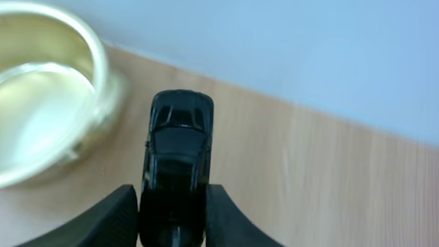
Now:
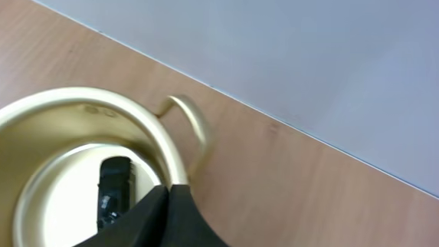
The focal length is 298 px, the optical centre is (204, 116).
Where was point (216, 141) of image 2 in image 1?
[122, 89]
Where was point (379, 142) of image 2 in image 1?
[252, 63]
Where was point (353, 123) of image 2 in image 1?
[227, 49]
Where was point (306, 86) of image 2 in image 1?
[180, 20]
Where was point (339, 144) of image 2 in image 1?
[228, 77]
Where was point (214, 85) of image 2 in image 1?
[117, 44]
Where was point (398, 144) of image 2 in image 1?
[264, 60]
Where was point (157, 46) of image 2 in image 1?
hidden
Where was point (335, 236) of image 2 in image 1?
[231, 150]
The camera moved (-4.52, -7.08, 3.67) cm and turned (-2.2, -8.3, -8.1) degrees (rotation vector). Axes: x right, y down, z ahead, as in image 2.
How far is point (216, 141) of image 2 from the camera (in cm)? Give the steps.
Match in image 1: (122, 89)
Lens distortion: small
With the camera's turn undone = (122, 89) rotated by (2.2, 8.3, 8.1) degrees = (172, 70)
Shift in y = 70 - 141 = -71 px
Pixels from centre = 70 - 116 = -46 px
Depth = (focal length * move down - pixels from centre * move ahead) / shift = (298 * (-7.08) - (-46) * 3.67) / (-71) = (-2109.84 - (-168.82)) / (-71) = -1941.02 / (-71) = 27.3 cm
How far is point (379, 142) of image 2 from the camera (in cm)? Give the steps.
Match in image 1: (252, 63)
Lens distortion: small
With the camera's turn undone = (252, 63) rotated by (2.2, 8.3, 8.1) degrees = (306, 60)
Shift in y = 60 - 142 = -82 px
Pixels from centre = 60 - 116 = -56 px
Depth = (focal length * move down - pixels from centre * move ahead) / shift = (298 * (-7.08) - (-56) * 3.67) / (-82) = (-2109.84 - (-205.52)) / (-82) = -1904.32 / (-82) = 23.2 cm
